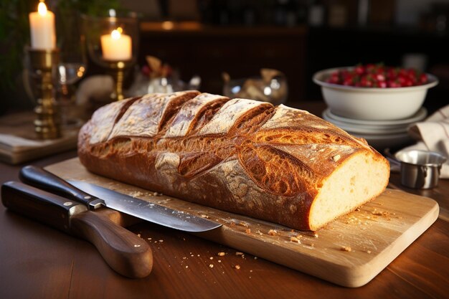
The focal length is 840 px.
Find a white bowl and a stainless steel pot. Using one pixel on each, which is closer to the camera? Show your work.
White bowl: at (372, 99), depth: about 111.7 cm
Stainless steel pot: at (419, 168), depth: about 97.4 cm
Depths: 97.4 < 111.7
Closer: stainless steel pot
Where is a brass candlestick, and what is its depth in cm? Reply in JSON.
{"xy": [45, 93], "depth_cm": 117.3}
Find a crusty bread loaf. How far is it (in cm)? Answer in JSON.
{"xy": [235, 155], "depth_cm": 89.2}
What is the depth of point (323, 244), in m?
0.825
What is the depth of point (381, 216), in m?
0.880
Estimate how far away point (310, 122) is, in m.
0.902
